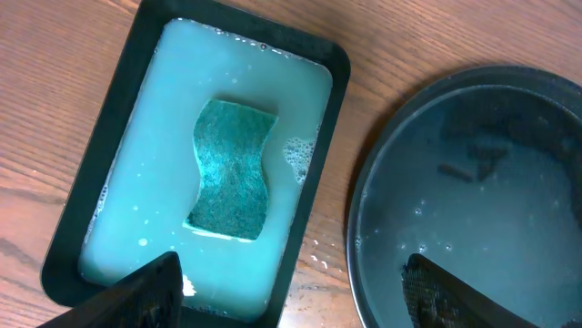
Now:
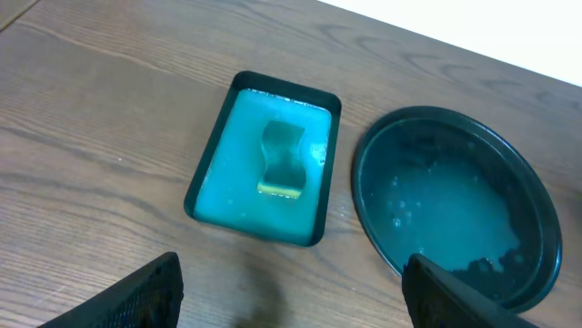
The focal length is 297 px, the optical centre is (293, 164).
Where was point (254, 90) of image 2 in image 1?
[193, 22]
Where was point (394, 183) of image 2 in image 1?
[417, 211]
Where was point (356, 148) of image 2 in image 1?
[367, 142]
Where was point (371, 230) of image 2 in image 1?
[363, 292]
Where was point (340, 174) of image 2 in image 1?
[331, 192]
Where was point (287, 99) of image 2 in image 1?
[255, 44]
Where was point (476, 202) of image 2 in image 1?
[544, 245]
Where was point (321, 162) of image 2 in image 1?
[300, 175]
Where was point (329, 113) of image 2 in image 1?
[330, 75]
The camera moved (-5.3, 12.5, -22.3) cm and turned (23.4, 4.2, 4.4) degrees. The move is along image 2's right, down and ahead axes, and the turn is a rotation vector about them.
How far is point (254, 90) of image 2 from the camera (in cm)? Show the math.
In image 1: (193, 22)
Lens distortion: small
With the camera's turn undone = (193, 22) rotated by (-23.4, -4.2, -4.4) degrees = (173, 159)
Parallax in x = 173 − 254 = -81 px
Pixels from centre = 173 − 293 = -120 px
Depth = (focal length × move right − pixels from centre × move ahead) / parallax = (297 × (-5.3) − (-120) × (-22.3)) / (-81) = (-1574.1 − 2676) / (-81) = -4250.1 / (-81) = 52.5 cm
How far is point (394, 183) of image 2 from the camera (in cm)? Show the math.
In image 1: (417, 211)
Lens distortion: small
With the camera's turn undone = (417, 211) rotated by (-23.4, -4.2, -4.4) degrees = (418, 337)
Parallax in y = 337 − 183 = 154 px
Pixels from centre = 337 − 164 = 173 px
Depth = (focal length × move down − pixels from centre × move ahead) / parallax = (297 × 12.5 − 173 × (-22.3)) / 154 = (3712.5 − (-3857.9)) / 154 = 7570.4 / 154 = 49.2 cm
